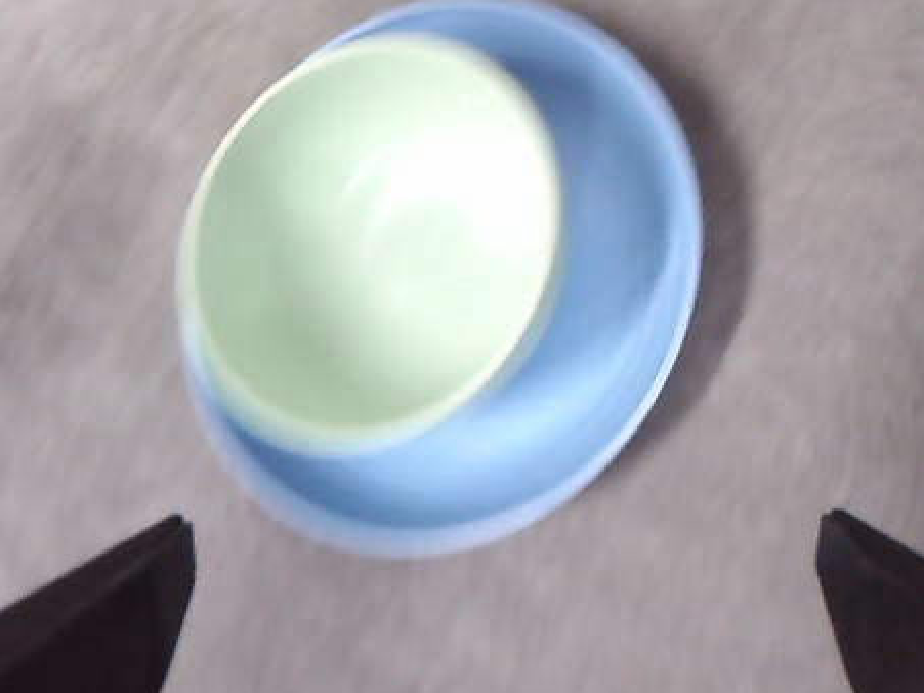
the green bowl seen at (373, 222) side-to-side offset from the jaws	Left 0.05 m
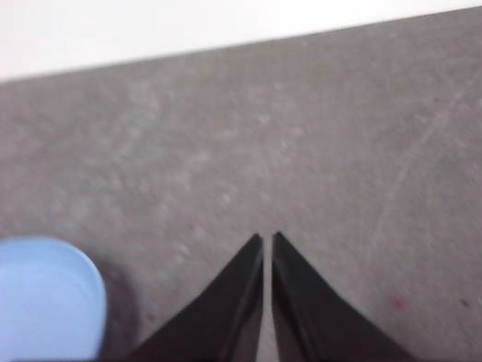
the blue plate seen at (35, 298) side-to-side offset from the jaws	Left 0.17 m
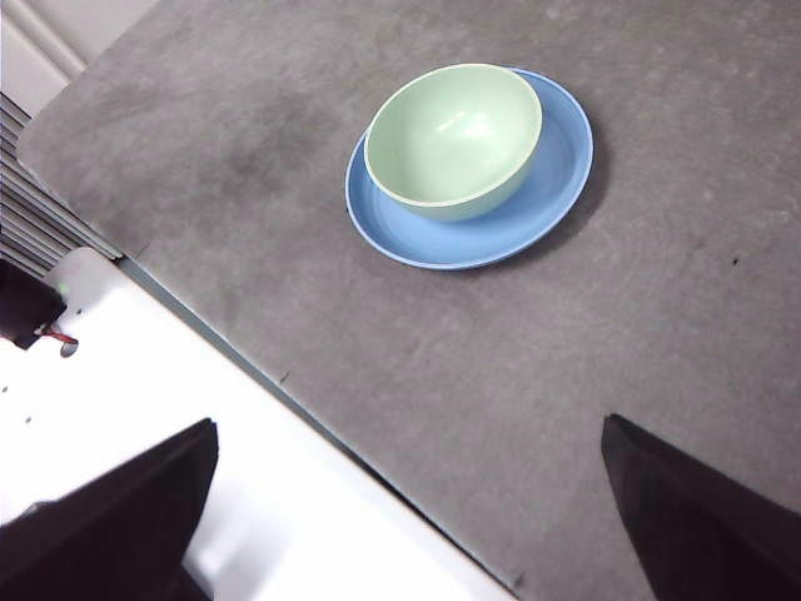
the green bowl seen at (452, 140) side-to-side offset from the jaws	Right 0.04 m
